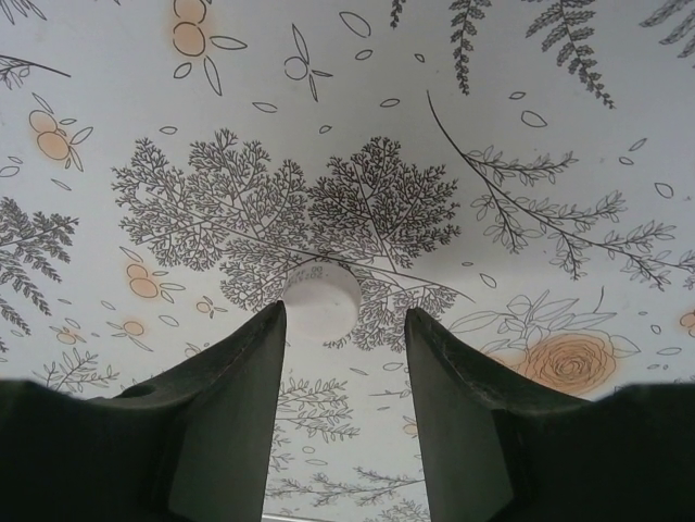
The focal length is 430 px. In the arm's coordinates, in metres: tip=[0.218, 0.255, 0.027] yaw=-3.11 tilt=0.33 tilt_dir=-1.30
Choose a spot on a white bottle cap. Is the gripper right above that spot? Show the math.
White bottle cap: at (320, 303)
Going straight down, the gripper lands at: (344, 314)
Error right in the image ≈ -0.008 m
Error up in the image ≈ 0.004 m
Image right, in the arm's axes = (cos(yaw), sin(yaw)) = (cos(-3.11), sin(-3.11)) = (-1.000, -0.032)
Image up, in the arm's axes = (-sin(yaw), cos(yaw)) = (0.032, -1.000)
Move = error right * image right + error up * image up = -0.008 * (-1.000, -0.032) + 0.004 * (0.032, -1.000) = (0.008, -0.004) m
New position = tip + move = (0.218, 0.255) + (0.008, -0.004) = (0.226, 0.251) m
Length of the move = sqrt(0.008^2 + (-0.004)^2) = 0.009 m
Lined up (within 0.02 m)? 0.009 < 0.02, so yes
